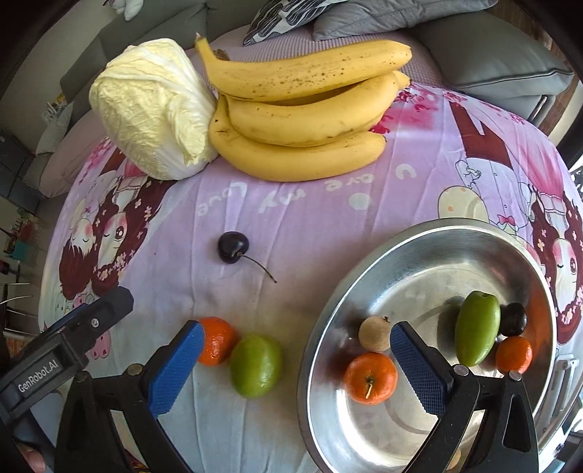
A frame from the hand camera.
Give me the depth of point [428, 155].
184 mm
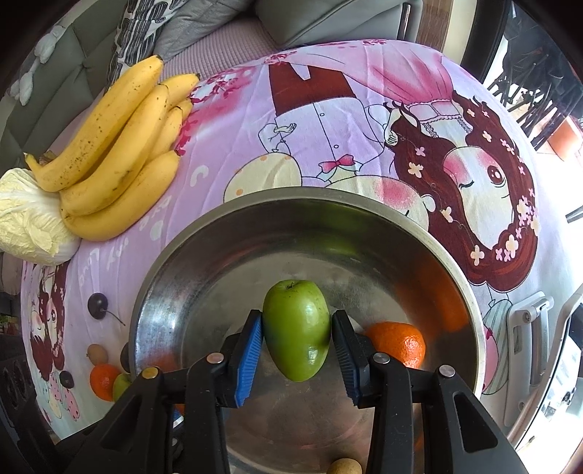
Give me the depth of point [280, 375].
133 mm
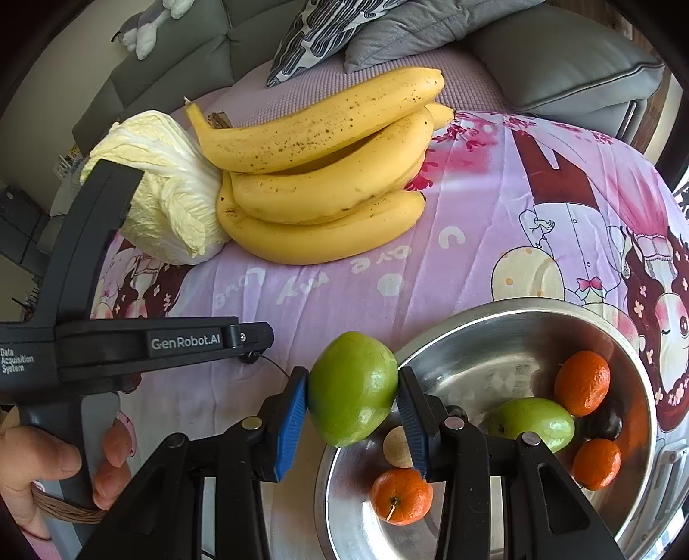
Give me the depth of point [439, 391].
151 mm
